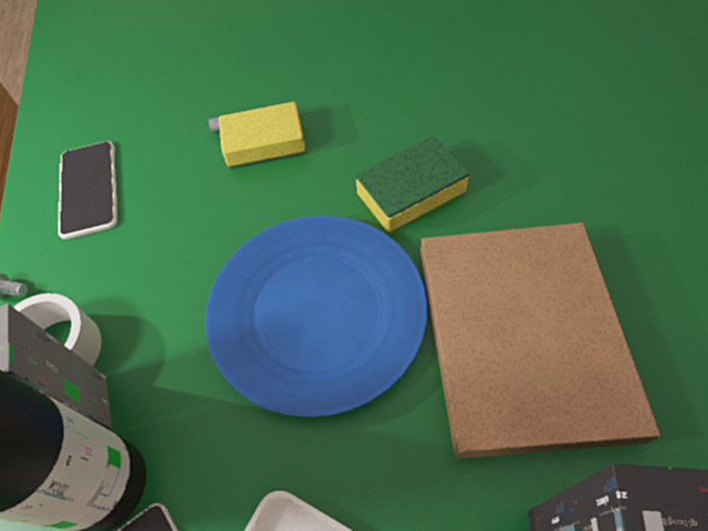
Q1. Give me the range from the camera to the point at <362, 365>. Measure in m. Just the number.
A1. 0.550

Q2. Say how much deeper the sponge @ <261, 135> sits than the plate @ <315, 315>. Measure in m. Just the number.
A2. 0.102

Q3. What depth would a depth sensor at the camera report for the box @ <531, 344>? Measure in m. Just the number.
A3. 0.529

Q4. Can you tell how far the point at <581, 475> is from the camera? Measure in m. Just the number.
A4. 0.496

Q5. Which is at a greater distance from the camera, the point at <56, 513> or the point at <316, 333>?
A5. point at <316, 333>

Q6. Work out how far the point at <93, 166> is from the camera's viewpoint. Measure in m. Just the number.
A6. 0.714

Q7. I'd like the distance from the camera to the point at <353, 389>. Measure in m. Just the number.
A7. 0.533

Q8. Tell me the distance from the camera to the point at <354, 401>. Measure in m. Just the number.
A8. 0.525

